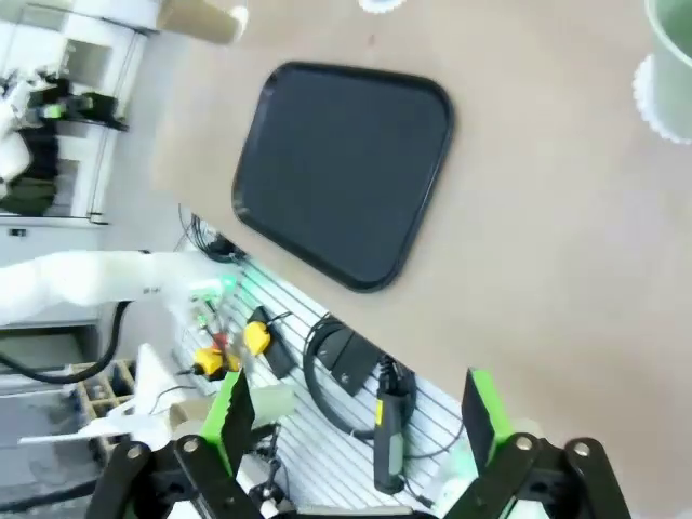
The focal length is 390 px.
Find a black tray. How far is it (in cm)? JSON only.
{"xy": [347, 145], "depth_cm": 48.3}
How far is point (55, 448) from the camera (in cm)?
238.8
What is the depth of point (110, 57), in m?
2.952
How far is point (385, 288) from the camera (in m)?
0.456
